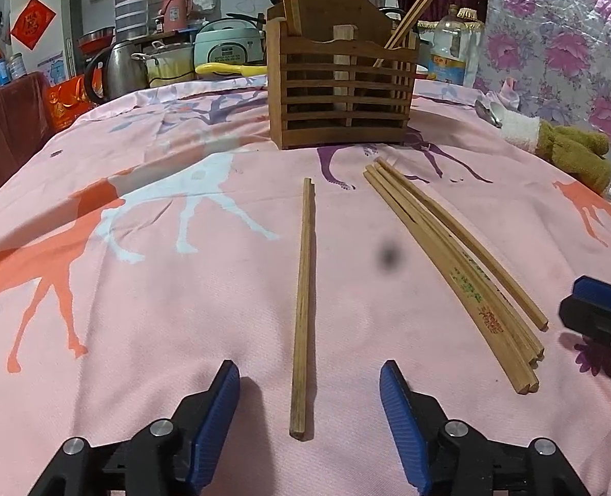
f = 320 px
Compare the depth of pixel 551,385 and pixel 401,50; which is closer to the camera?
Pixel 551,385
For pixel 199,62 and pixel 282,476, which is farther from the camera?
Pixel 199,62
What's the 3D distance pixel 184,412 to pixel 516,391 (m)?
Approx. 0.139 metres
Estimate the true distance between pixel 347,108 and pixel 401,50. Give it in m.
Approx. 0.088 metres
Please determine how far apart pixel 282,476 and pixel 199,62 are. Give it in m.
Approx. 1.006 metres
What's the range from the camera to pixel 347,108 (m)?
Approx. 0.296 metres
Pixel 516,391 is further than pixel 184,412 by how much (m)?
Approx. 0.033 metres
